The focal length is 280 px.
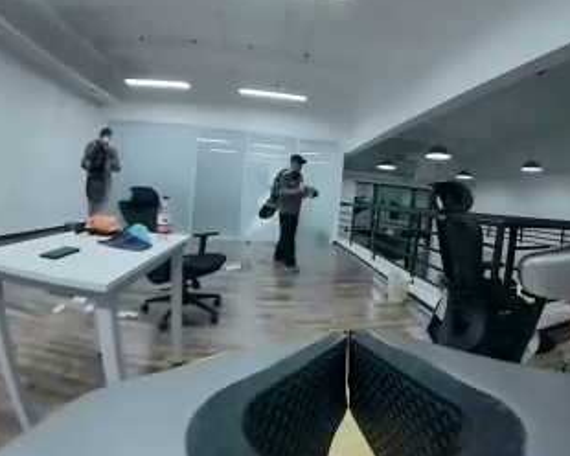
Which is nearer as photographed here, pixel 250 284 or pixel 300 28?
pixel 250 284

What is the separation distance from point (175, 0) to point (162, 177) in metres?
3.28

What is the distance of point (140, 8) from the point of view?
11.232 ft

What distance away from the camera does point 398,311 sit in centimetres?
250.7

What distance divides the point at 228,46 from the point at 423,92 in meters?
3.76

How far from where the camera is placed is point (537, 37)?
1.12 meters

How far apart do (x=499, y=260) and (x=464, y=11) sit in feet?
7.89

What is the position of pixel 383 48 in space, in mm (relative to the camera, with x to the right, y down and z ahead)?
(1537, -2993, 3838)

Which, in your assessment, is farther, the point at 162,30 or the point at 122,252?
the point at 162,30

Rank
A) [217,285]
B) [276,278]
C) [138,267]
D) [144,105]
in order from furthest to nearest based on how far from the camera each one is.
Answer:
[144,105] > [276,278] > [217,285] > [138,267]

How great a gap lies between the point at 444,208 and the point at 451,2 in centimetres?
260.8

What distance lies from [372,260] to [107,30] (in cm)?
616.5

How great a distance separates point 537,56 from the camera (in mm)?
1154

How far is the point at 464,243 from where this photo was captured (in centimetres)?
106.7

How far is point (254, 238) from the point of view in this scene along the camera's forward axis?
583.2 centimetres

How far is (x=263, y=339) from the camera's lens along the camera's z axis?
202.6 cm

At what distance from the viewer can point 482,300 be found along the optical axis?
3.196ft

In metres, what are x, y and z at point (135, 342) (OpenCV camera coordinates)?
(-1.034, 0.784, 1.818)

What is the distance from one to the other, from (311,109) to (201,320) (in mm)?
4845

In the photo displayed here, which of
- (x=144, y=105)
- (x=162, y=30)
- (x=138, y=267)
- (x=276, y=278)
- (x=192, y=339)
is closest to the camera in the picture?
(x=138, y=267)

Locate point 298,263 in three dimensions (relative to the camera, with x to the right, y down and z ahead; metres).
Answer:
(0.205, 0.557, 4.321)

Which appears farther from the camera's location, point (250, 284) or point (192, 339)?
point (250, 284)

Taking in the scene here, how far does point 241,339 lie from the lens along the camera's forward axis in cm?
200.7
